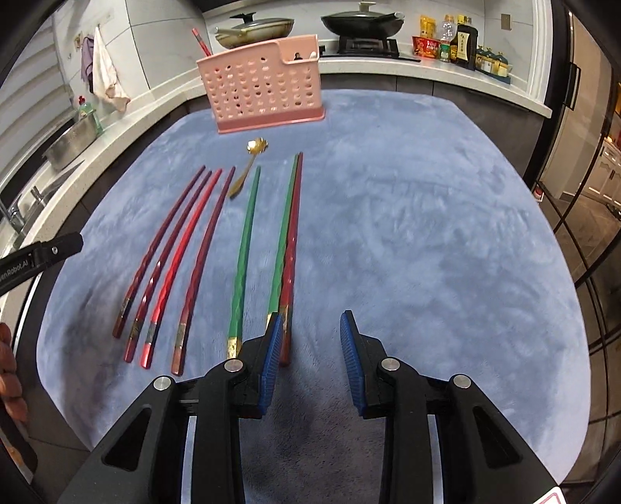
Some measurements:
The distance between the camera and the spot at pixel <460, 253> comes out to 0.172 m.
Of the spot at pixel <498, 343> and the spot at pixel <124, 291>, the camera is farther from the spot at pixel <124, 291>.
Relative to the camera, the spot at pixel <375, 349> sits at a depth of 0.091 m.
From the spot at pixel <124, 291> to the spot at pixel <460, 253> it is 0.316 m.
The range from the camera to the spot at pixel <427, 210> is 0.203 m.
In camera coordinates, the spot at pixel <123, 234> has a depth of 0.241 m.
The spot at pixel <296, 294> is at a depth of 0.170 m.
